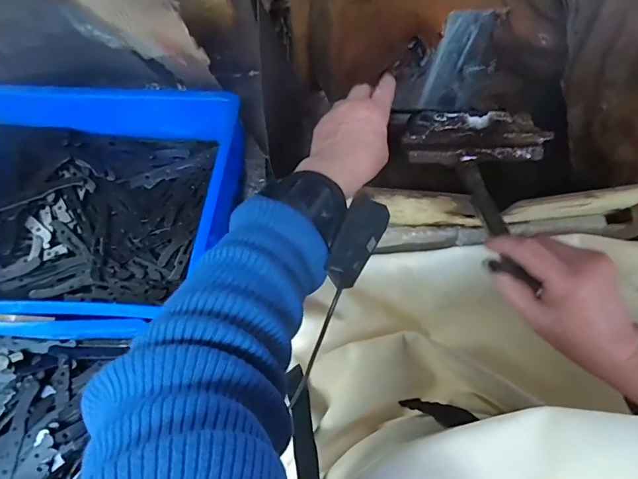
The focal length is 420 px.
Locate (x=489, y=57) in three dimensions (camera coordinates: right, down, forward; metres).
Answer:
(0.230, -0.245, 0.553)

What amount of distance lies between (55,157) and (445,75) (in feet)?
1.881

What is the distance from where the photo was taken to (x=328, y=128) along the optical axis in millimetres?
410

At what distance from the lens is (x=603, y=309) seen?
0.982ft

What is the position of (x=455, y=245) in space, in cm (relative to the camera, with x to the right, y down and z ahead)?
(17.7, 0.8, 53.7)

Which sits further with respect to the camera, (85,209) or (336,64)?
(85,209)

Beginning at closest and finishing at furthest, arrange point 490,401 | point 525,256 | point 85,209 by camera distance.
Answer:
point 525,256
point 490,401
point 85,209

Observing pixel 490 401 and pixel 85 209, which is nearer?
pixel 490 401

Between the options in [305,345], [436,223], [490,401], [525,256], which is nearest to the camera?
[525,256]

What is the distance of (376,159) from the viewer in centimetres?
40.0

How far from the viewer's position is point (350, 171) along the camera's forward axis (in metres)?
0.377

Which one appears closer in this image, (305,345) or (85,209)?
(305,345)

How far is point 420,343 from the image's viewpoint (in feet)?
1.540

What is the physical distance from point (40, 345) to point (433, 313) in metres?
0.527

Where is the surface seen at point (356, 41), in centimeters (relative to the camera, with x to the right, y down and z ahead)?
(5.0, -26.0, 55.5)

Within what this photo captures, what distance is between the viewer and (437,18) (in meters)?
0.479

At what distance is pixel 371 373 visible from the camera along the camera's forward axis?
47.9cm

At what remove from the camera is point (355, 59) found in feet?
1.925

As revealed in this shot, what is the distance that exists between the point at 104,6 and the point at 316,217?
0.981 feet

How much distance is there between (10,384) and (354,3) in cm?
62.8

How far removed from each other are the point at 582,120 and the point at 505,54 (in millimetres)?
138

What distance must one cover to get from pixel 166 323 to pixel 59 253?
1.554 feet

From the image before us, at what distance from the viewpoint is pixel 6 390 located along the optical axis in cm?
57.3
